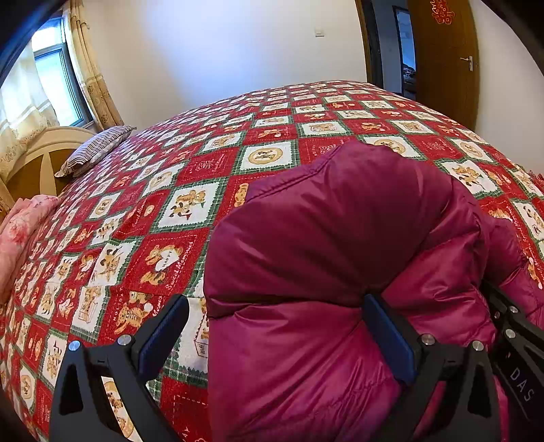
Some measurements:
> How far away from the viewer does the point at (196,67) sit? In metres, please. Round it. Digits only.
1.41
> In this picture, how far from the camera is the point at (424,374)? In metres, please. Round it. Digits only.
0.04
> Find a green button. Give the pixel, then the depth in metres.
green button not found
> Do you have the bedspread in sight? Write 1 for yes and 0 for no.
1
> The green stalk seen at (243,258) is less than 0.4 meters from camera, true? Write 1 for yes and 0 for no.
green stalk not visible
